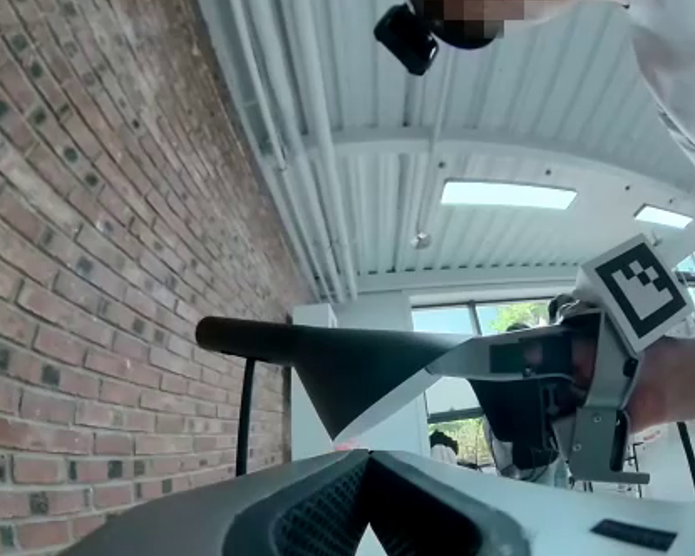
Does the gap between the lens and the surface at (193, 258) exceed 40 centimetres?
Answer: yes
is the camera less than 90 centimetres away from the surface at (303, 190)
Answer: no
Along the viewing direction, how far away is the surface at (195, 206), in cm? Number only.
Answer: 86.9
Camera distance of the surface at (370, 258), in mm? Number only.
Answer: 3134
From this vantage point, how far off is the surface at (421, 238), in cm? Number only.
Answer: 223.6
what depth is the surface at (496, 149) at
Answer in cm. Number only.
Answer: 161.0
